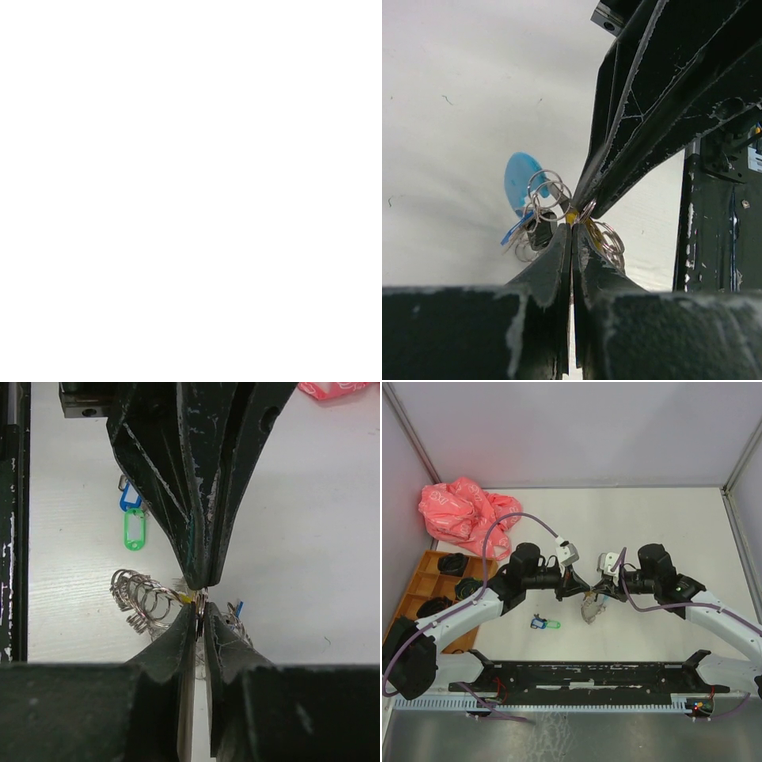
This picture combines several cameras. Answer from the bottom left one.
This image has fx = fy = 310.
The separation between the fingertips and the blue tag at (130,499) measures 23.7cm.
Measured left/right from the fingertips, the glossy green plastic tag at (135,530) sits 7.4cm to the left.
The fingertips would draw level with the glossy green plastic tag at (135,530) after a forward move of 17.0cm.
